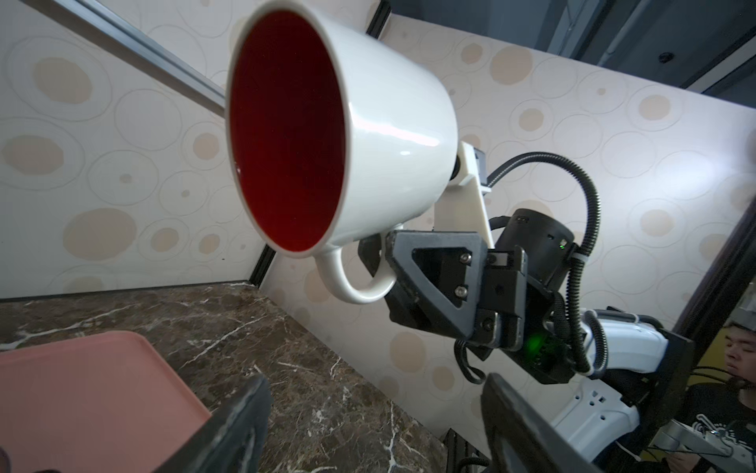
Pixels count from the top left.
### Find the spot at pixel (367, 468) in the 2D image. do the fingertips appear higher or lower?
Higher.

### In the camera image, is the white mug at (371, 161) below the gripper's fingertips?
No.

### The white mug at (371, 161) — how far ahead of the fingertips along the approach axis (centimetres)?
2.9 cm.

